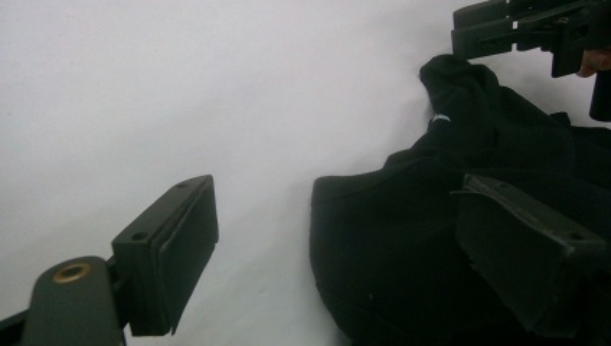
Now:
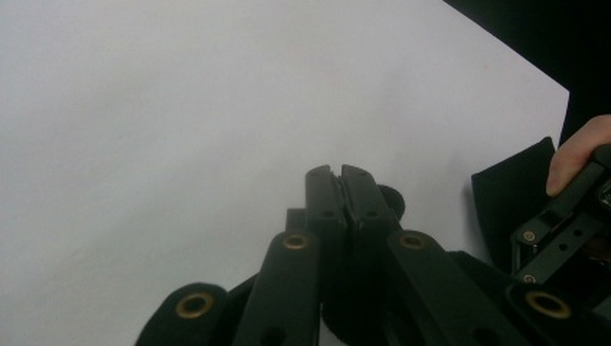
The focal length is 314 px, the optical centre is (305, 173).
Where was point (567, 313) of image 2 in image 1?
on the gripper
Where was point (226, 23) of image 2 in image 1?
[387, 66]
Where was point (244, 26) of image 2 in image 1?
[403, 69]
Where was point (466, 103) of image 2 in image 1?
out of view
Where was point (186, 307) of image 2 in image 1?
on the gripper
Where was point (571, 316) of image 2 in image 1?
on the gripper
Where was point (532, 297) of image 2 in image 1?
on the gripper
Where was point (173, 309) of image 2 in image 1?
on the gripper
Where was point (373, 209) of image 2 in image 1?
on the gripper
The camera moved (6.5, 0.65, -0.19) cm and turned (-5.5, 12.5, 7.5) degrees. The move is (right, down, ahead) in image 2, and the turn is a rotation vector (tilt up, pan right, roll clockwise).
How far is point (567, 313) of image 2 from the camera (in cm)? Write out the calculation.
Same point in image 1: it moves with the camera, so can't triangulate
Depth by eye ≈ 5.2 cm
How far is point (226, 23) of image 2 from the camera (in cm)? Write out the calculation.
Same point in image 1: (387, 66)
Lens distortion: small
Corrected for the turn = (387, 66) rotated by (5.5, -12.5, -7.5) degrees = (302, 29)
Disparity in x = 302 - 226 = 76 px
Pixels from centre = 302 - 305 = -3 px
Depth = (focal length × move right - pixels from centre × move ahead) / disparity = (314 × 6.5 - (-3) × (-0.19)) / 76 = (2041 - 0.57) / 76 = 2040.43 / 76 = 26.8 cm
